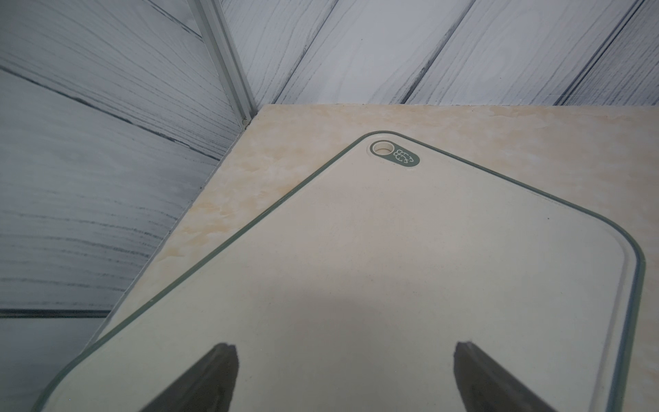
How far is pixel (422,200) beyond pixel (290,263) as seen from the camera? -> 3.2 centimetres.
Which object, pixel (212,97) or pixel (564,202), has more distance to the camera? -> Pixel (212,97).
Are the camera and pixel (402,278) separated by more than 30 centimetres? -> No.
